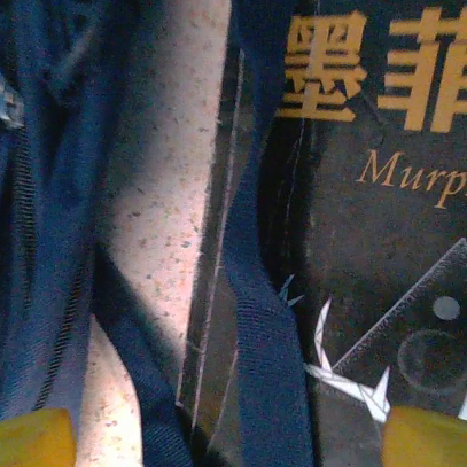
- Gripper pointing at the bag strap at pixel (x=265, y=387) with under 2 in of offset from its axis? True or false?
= true
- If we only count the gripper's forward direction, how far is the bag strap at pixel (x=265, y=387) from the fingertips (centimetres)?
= 3.5
